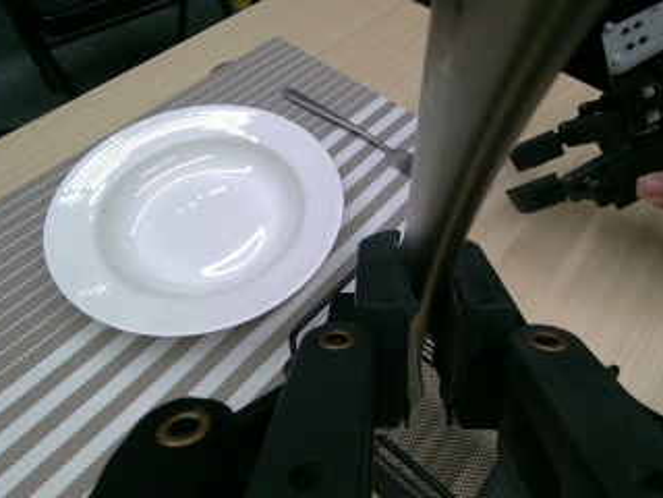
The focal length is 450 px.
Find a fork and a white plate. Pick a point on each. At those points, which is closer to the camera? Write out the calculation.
Fork: pixel (349, 127), depth ≈ 42.6 cm
White plate: pixel (193, 218), depth ≈ 35.3 cm
Depths: 35.3 < 42.6
Answer: white plate
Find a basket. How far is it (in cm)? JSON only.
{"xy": [402, 467], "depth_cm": 27.0}
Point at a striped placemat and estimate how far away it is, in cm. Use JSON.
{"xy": [34, 351], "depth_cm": 29.6}
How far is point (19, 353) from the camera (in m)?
0.295
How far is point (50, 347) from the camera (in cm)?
29.8
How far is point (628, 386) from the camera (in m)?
0.308
